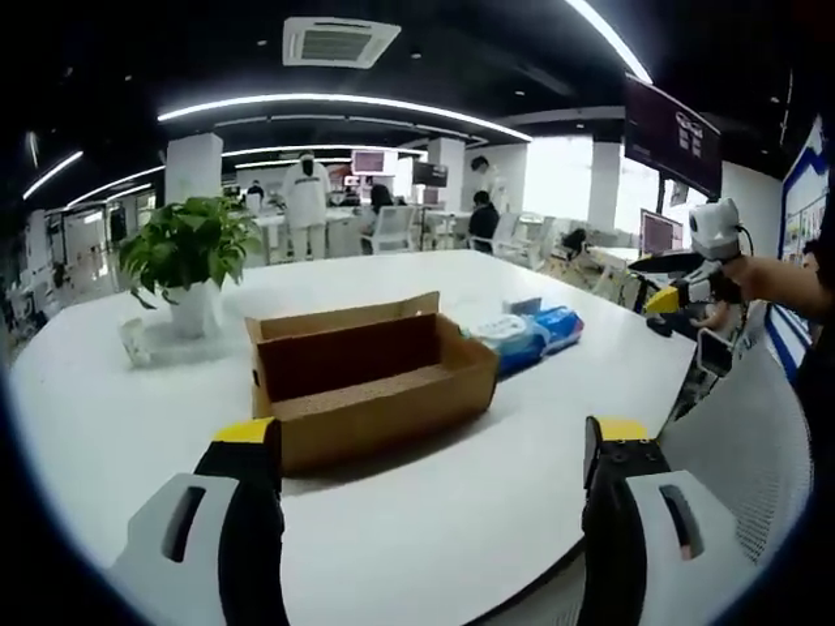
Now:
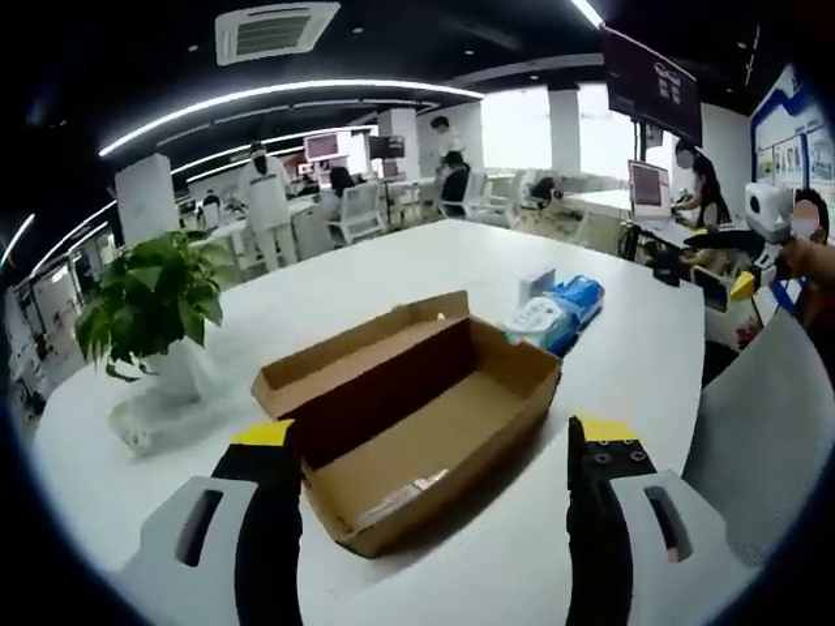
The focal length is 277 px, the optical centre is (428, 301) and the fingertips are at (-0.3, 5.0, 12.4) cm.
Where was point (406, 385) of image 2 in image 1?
[368, 355]
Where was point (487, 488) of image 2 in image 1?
[412, 449]
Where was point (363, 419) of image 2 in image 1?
[324, 372]
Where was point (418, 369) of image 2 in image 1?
[382, 347]
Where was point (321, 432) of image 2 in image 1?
[285, 372]
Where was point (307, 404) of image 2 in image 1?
[279, 342]
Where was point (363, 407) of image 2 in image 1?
[326, 361]
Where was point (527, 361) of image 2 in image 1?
[475, 356]
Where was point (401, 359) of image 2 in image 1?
[367, 331]
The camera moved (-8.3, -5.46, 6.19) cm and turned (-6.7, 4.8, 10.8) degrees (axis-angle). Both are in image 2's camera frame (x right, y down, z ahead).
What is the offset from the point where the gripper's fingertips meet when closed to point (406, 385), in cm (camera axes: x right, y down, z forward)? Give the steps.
Same point in image 1: (368, 355)
Lens distortion: small
Corrected for the turn = (368, 355) rotated by (6.7, -4.8, -10.8) degrees = (353, 335)
Disparity in x = 353 - 406 = -53 px
Pixels from centre = 353 - 428 = -75 px
Depth = (focal length · move right - pixels from centre · move ahead) / disparity = (277 · (-8.3) - (-75) · 6.19) / (-53) = (-2299.1 - (-464.25)) / (-53) = -1834.85 / (-53) = 34.6 cm
Right of the camera ≈ -2.9 cm
Down from the camera ≈ 10.9 cm
From the fingertips = (right, down, depth) - fingertips = (-2.9, 10.9, 34.6) - (-0.3, 5.0, 12.4) = (-2.6, 5.9, 22.2) cm
Would closing now pinch that exact spot? no
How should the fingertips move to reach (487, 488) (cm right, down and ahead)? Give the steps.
Same point in image 1: (412, 449)
Lens distortion: too large to triangulate
Estimated depth ≈ 24.3 cm
Right of the camera ≈ 6.3 cm
Down from the camera ≈ 20.1 cm
From the fingertips = (right, down, depth) - fingertips = (6.3, 20.1, 24.3) - (-0.3, 5.0, 12.4) = (6.6, 15.1, 11.9) cm
Would closing now pinch that exact spot? no
